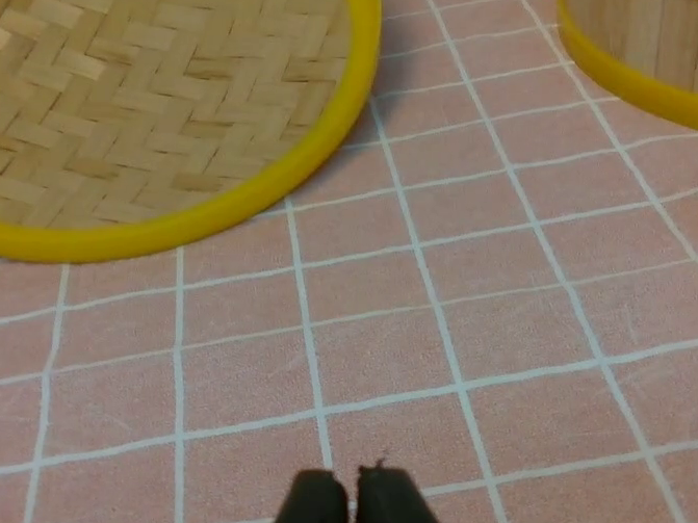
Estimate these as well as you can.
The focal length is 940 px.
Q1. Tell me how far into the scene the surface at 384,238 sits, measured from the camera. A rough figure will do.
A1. approximately 37 cm

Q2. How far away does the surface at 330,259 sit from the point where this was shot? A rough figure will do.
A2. approximately 37 cm

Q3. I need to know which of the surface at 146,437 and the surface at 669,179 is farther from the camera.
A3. the surface at 669,179

